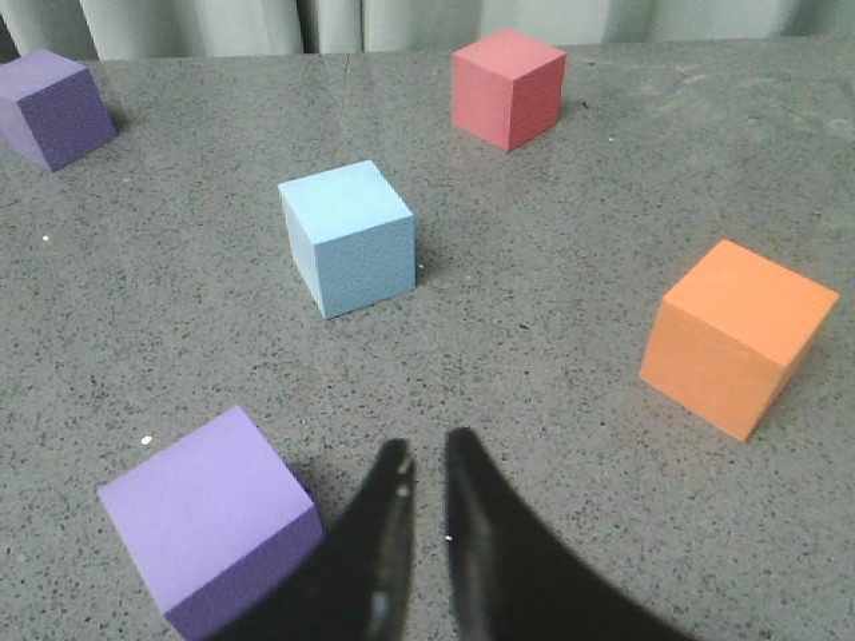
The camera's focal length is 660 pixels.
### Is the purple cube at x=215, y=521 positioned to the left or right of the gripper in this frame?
The purple cube at x=215, y=521? left.

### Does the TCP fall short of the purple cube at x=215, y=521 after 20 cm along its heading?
no

